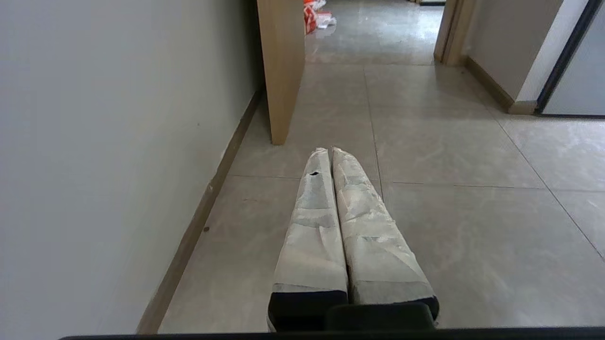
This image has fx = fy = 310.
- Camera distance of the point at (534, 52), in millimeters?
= 1365
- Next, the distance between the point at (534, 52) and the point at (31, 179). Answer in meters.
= 1.785
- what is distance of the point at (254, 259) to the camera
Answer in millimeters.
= 904
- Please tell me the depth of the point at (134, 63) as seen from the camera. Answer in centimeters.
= 63.4
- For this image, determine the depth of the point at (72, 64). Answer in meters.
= 0.484
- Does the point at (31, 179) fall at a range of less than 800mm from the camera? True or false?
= True
